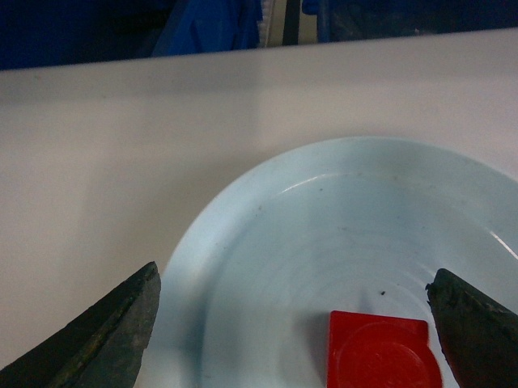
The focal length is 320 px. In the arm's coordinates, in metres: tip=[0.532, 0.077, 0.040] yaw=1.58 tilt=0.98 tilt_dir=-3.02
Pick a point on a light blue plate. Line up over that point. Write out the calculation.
Light blue plate: at (342, 224)
Spot straight below the gripper: (298, 297)
Error right in the picture ≈ 0.022 m
Error up in the picture ≈ 0.033 m
Picture right, in the arm's axes = (cos(yaw), sin(yaw)) = (cos(1.58), sin(1.58)) = (-0.009, 1.000)
Picture up, in the arm's axes = (-sin(yaw), cos(yaw)) = (-1.000, -0.009)
Move = error right * picture right + error up * picture up = 0.022 * (-0.009, 1.000) + 0.033 * (-1.000, -0.009) = (-0.033, 0.022) m
Goal = tip + move = (0.532, 0.077) + (-0.033, 0.022) = (0.499, 0.099) m
Distance to move = sqrt((-0.033)^2 + 0.022^2) = 0.040 m
Lined up before the move (within 0.02 m)? 0.040 >= 0.02, so no
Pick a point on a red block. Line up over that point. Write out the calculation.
Red block: at (376, 351)
Spot straight below the gripper: (298, 297)
Error right in the picture ≈ 0.024 m
Error up in the picture ≈ -0.022 m
Picture right, in the arm's axes = (cos(yaw), sin(yaw)) = (cos(1.58), sin(1.58)) = (-0.009, 1.000)
Picture up, in the arm's axes = (-sin(yaw), cos(yaw)) = (-1.000, -0.009)
Move = error right * picture right + error up * picture up = 0.024 * (-0.009, 1.000) + (-0.022) * (-1.000, -0.009) = (0.022, 0.024) m
Goal = tip + move = (0.532, 0.077) + (0.022, 0.024) = (0.554, 0.101) m
Distance to move = sqrt(0.022^2 + 0.024^2) = 0.033 m
Lined up before the move (within 0.02 m)? 0.033 >= 0.02, so no
